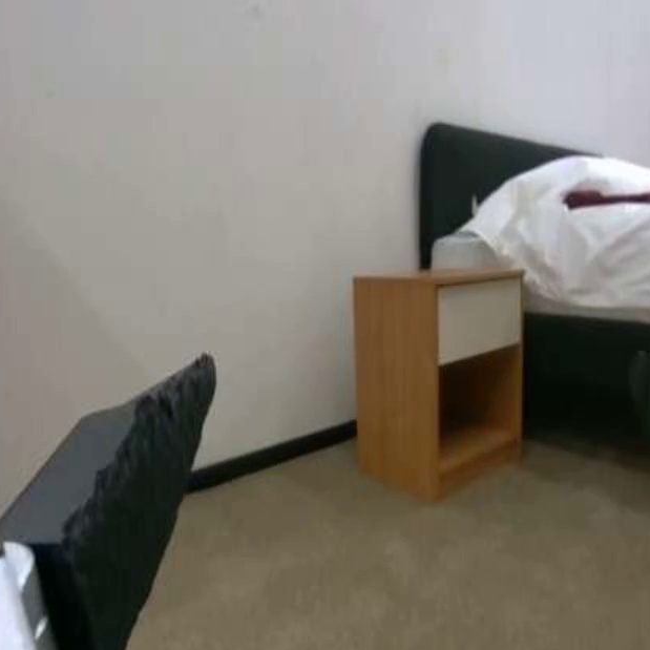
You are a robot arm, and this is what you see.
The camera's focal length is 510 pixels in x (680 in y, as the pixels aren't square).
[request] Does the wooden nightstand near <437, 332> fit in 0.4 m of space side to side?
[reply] No
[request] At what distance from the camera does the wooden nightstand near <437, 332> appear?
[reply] 1223 mm
